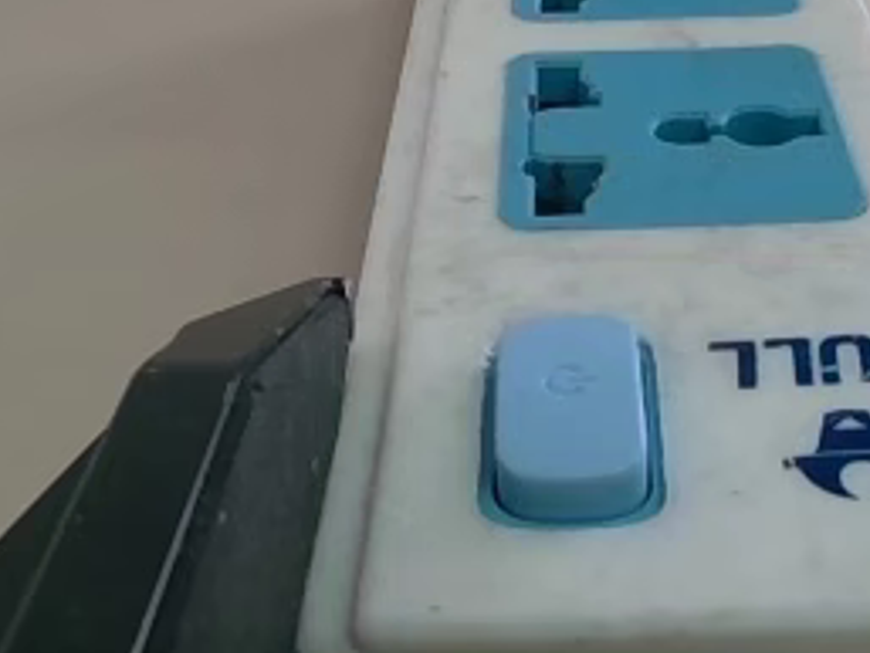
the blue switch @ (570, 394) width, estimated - 1.2 centimetres
